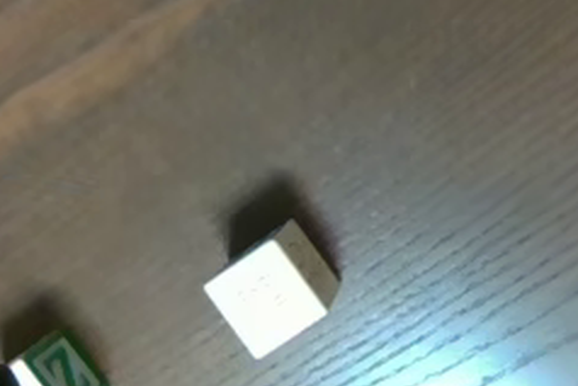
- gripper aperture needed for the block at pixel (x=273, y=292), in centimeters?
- Roughly 3.7 cm.
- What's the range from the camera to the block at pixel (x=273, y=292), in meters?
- Depth: 0.254 m.
